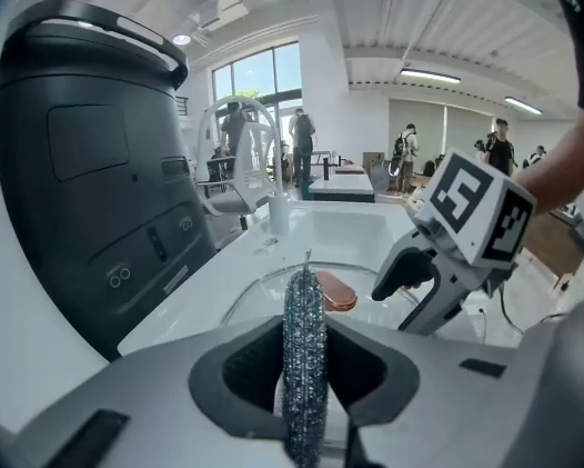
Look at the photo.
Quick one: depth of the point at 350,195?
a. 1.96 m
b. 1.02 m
b
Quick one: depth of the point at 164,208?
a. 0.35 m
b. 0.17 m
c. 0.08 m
a
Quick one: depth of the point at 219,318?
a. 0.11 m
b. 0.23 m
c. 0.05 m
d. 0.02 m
b
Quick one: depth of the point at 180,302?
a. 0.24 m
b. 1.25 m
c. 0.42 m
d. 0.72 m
a
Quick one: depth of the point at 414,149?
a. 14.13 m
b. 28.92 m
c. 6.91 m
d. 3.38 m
d
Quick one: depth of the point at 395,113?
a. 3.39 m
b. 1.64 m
a
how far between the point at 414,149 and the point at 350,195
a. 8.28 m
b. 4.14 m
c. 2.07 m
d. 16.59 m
b
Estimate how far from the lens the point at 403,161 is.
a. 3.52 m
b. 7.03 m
a
